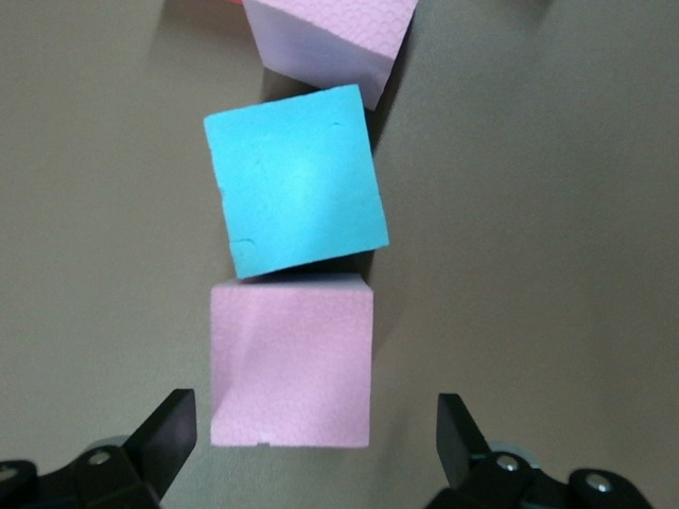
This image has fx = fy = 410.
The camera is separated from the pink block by 151 millimetres.
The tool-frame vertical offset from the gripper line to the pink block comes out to 24 millimetres up.
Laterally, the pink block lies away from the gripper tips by 8 millimetres left.
